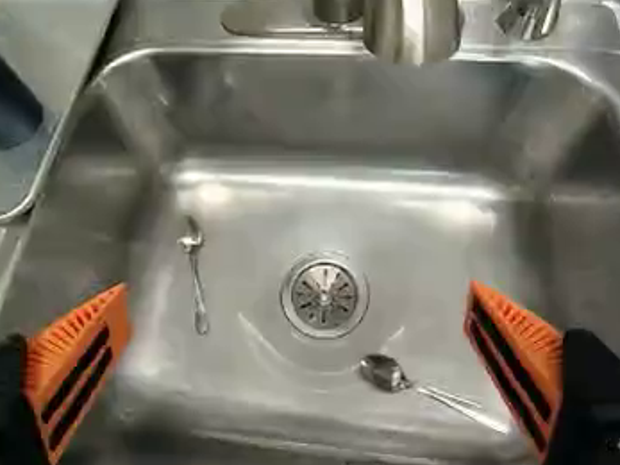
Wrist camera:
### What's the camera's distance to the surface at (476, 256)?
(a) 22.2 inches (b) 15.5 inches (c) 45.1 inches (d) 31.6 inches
(a)

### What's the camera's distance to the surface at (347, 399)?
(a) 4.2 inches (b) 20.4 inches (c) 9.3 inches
(b)

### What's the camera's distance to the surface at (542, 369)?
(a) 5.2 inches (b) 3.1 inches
(a)

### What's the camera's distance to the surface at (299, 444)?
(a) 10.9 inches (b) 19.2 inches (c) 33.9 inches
(b)

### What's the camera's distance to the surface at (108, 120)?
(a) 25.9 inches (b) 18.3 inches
(b)

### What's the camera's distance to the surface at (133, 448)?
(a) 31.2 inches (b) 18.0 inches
(b)

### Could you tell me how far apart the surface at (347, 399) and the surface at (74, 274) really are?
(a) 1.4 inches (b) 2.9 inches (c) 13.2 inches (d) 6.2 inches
(c)

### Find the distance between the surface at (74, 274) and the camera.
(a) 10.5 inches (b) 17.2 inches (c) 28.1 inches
(b)

